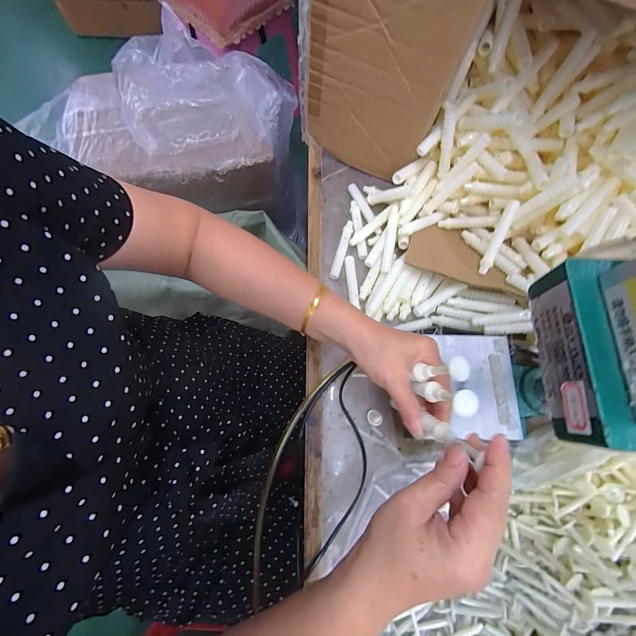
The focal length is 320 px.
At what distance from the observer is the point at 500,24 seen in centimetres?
36.9

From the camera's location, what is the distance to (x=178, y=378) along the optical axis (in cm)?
33.1

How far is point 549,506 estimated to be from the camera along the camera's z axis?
33.8 cm

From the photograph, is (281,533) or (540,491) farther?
(281,533)

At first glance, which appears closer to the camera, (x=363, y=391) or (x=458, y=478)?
(x=458, y=478)

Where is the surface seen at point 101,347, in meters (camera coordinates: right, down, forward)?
(-0.127, 0.018, 0.192)

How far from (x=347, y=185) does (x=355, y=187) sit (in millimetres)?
16

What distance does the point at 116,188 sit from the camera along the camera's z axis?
0.858 ft

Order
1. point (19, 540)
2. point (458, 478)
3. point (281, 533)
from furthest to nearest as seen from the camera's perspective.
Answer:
point (281, 533) → point (458, 478) → point (19, 540)

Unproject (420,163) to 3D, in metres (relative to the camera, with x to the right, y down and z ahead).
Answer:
(0.146, -0.217, 0.448)

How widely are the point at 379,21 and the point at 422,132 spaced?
0.13 m

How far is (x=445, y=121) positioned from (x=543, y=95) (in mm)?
115

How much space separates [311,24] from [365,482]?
0.52 metres

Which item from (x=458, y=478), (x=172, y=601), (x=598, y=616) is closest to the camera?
(x=458, y=478)

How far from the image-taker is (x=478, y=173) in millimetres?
413

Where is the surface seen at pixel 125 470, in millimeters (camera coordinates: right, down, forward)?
(-119, 95, 202)

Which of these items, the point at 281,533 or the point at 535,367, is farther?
the point at 281,533

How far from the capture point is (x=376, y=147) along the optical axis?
45.4cm

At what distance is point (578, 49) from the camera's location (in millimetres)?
349

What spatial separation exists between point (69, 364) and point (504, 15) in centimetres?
54.2

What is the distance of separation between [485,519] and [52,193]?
326 millimetres

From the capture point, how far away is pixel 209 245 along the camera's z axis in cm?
32.5

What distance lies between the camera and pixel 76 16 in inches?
57.57
